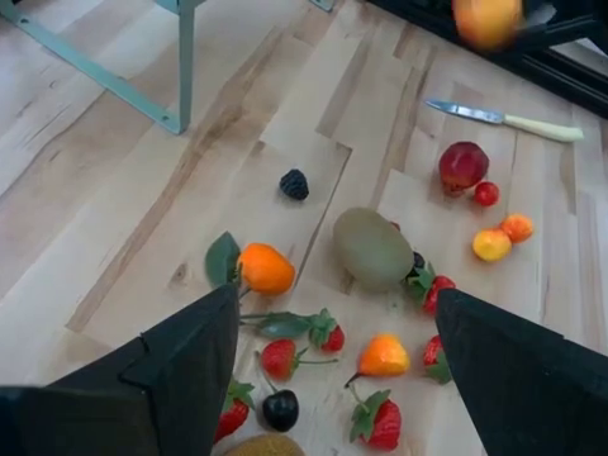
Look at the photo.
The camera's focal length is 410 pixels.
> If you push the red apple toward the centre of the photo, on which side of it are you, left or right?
right
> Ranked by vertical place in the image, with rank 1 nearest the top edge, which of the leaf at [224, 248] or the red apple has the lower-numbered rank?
the red apple
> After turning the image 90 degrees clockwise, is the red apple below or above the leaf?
below
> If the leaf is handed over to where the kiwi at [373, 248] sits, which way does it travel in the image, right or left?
right
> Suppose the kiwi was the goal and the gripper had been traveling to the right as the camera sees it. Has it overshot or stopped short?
stopped short
